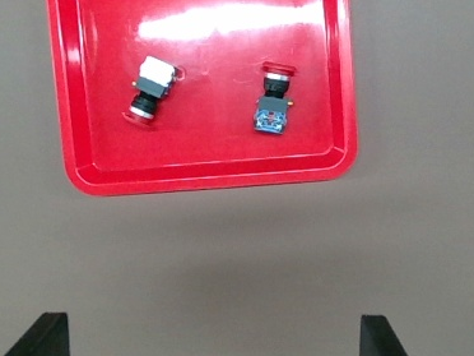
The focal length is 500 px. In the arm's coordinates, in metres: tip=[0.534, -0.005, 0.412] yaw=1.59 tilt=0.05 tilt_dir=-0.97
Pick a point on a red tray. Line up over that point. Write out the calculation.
Red tray: at (205, 174)
Going straight down, the gripper lands at: (254, 150)
Offset right in the image: about -0.055 m
Offset up in the image: about -0.024 m
Image right, in the arm's axes = (cos(yaw), sin(yaw)) = (cos(1.59), sin(1.59)) = (-0.019, 1.000)
Image up, in the arm's axes = (-sin(yaw), cos(yaw)) = (-1.000, -0.019)
Move = offset right * image right + offset up * image up = -0.055 * (-0.019, 1.000) + (-0.024) * (-1.000, -0.019) = (0.025, -0.055) m
New position = tip + move = (0.534, -0.005) + (0.025, -0.055) = (0.559, -0.060) m
Distance to move = sqrt(0.025^2 + (-0.055)^2) = 0.060 m
Lined up before moving (within 0.02 m)? 0.060 >= 0.02, so no
